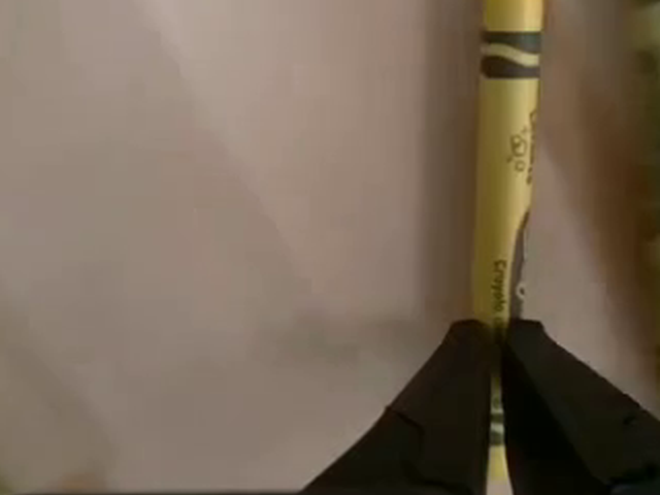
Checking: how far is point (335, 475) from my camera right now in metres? about 0.061 metres
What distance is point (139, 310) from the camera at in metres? about 0.099 metres
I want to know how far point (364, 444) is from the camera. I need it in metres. about 0.066 metres
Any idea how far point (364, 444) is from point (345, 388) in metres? about 0.034 metres
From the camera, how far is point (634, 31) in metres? about 0.077 metres
